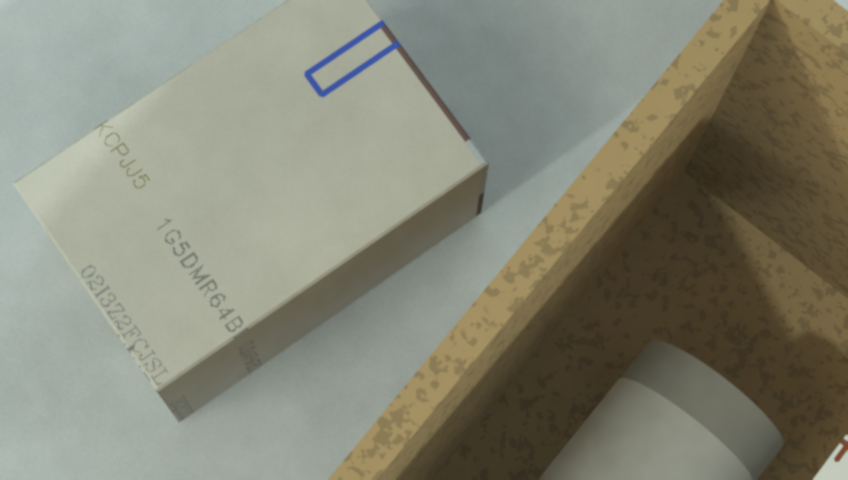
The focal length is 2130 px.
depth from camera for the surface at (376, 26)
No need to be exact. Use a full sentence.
In camera coordinates, the surface at (376, 26) has a depth of 25 inches.
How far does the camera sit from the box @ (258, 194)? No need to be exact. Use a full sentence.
From where the picture was taken, the box @ (258, 194) is about 24 inches away.
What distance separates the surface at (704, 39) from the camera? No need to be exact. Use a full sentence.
The estimated depth of the surface at (704, 39) from the camera is 20 inches.
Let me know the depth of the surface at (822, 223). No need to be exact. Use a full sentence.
The surface at (822, 223) has a depth from the camera of 25 inches.
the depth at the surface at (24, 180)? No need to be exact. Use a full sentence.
In camera coordinates, the surface at (24, 180) has a depth of 24 inches.
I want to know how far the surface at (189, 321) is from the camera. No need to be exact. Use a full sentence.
The surface at (189, 321) has a depth from the camera of 24 inches.
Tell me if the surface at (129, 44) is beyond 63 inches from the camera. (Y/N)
N
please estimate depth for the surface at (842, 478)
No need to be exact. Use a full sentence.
The depth of the surface at (842, 478) is 19 inches.
